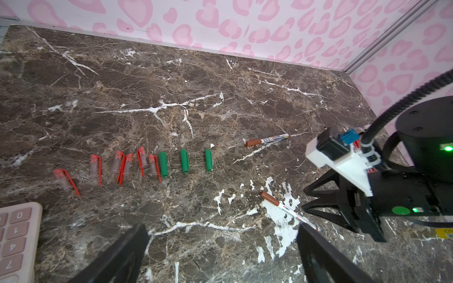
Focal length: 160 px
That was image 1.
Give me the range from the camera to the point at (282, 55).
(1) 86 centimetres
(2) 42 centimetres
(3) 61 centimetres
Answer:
3
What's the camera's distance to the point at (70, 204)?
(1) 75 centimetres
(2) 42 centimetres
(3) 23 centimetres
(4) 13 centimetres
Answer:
3
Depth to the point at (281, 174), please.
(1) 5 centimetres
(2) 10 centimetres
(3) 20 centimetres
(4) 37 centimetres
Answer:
4
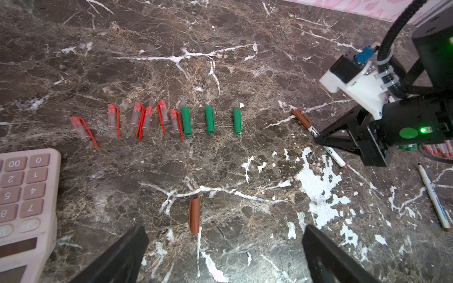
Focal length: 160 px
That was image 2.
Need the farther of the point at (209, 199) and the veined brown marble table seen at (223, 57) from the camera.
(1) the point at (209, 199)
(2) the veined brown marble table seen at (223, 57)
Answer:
2
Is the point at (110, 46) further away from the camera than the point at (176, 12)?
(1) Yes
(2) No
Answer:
2
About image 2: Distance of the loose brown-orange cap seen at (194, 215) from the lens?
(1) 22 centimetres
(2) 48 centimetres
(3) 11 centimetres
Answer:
1
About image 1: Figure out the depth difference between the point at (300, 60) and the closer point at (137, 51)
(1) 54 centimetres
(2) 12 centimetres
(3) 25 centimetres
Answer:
3
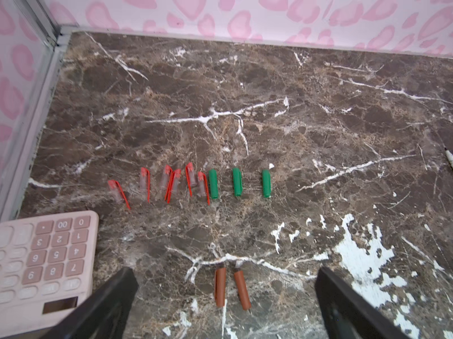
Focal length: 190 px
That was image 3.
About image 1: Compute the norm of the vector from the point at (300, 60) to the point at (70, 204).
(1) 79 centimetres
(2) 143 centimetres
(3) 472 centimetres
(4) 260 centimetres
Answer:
1
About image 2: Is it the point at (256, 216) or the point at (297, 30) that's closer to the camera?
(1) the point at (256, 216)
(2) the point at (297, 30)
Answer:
1
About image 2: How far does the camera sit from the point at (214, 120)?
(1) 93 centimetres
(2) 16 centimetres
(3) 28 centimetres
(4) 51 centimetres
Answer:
3
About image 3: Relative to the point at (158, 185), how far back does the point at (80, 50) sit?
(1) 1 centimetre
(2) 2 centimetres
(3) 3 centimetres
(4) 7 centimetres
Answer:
4
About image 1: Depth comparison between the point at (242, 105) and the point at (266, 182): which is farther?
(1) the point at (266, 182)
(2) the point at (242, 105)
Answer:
2
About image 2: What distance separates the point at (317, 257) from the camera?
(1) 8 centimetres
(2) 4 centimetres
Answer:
1
